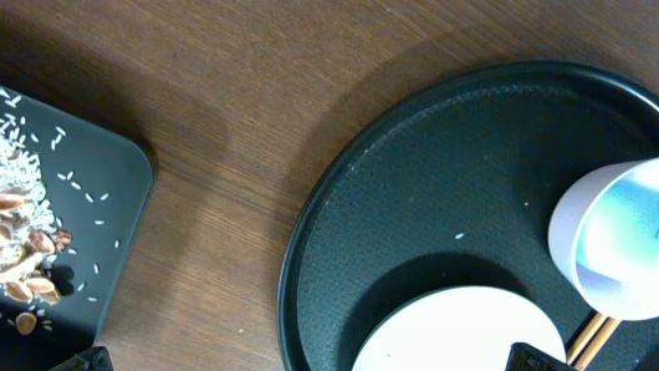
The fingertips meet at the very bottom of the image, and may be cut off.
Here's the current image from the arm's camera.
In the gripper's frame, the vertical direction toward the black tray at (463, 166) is down.
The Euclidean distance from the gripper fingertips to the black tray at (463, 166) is 25 centimeters.
